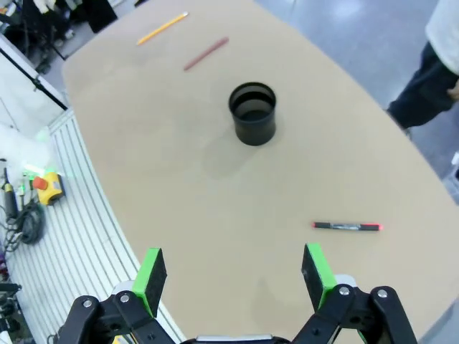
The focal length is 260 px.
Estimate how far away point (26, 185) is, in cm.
68.0
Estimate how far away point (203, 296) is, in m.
0.441
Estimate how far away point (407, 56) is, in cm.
152.3
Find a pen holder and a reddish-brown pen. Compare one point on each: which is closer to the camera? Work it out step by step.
Pen holder: at (252, 100), depth: about 47.0 cm
Reddish-brown pen: at (224, 41), depth: about 60.1 cm
Comparison: 47.0 < 60.1
Closer: pen holder
